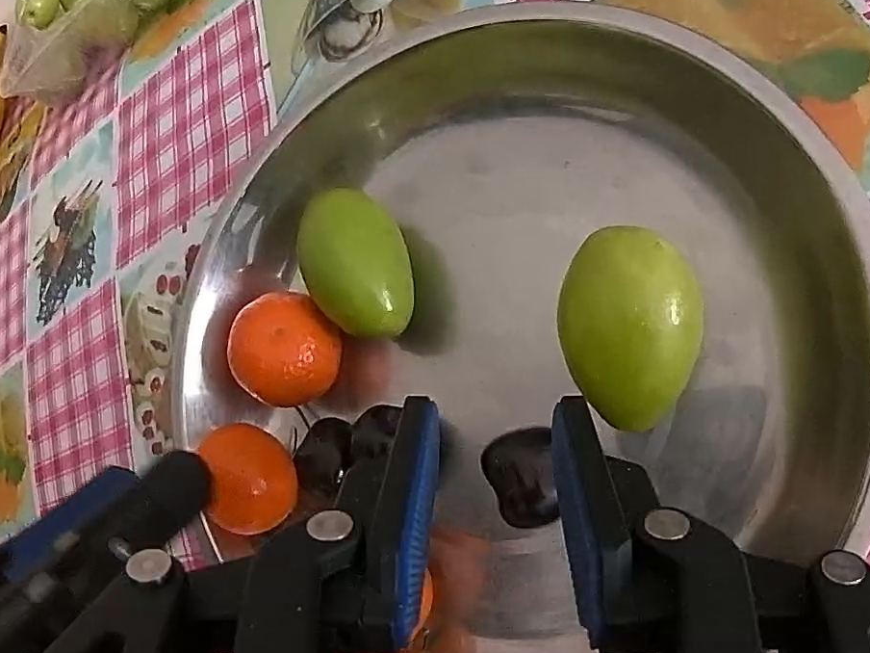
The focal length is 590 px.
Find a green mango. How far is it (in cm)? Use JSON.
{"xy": [354, 259], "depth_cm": 18.1}
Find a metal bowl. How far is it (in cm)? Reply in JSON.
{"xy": [509, 133], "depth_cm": 20.9}
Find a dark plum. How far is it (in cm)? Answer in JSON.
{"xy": [520, 468], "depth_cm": 15.4}
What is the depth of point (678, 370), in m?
0.143
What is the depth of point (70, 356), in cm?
28.2
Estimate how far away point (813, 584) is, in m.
0.062
